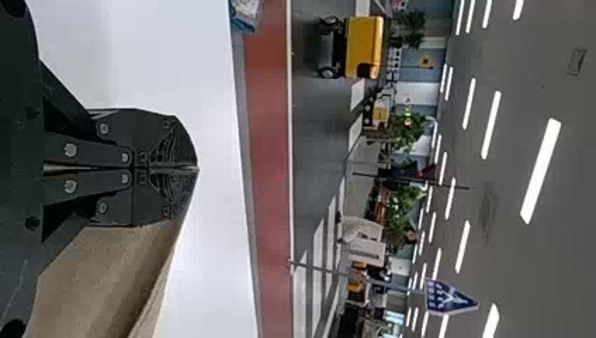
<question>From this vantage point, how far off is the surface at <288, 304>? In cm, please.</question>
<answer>389.9 centimetres</answer>
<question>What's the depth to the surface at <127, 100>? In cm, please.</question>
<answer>35.0 centimetres</answer>
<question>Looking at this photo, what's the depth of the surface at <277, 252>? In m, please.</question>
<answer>3.288 metres</answer>
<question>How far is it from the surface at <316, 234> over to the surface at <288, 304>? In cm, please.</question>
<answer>128.4 centimetres</answer>
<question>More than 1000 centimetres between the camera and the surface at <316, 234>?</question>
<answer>nope</answer>
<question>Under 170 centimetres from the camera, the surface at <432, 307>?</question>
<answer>nope</answer>
